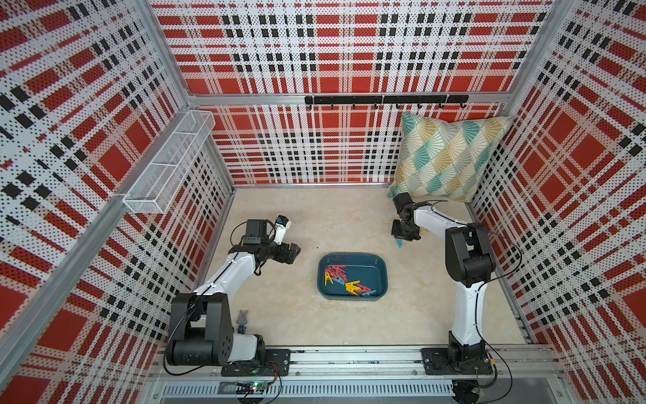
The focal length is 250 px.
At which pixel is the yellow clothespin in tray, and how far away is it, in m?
(351, 287), 0.897 m
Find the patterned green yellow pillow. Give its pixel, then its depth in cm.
(440, 159), 96.4 cm
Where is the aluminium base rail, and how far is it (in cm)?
(330, 376), 73.5 cm
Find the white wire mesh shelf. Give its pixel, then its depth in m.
(155, 189), 0.705 m
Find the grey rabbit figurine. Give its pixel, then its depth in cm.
(242, 320), 81.4 cm
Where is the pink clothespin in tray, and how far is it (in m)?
(335, 271), 0.936 m
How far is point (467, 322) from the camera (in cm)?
61.9
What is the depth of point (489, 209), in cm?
108.9
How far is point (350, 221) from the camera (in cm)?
110.5
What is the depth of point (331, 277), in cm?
91.9
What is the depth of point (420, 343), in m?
0.794
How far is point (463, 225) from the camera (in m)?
0.602
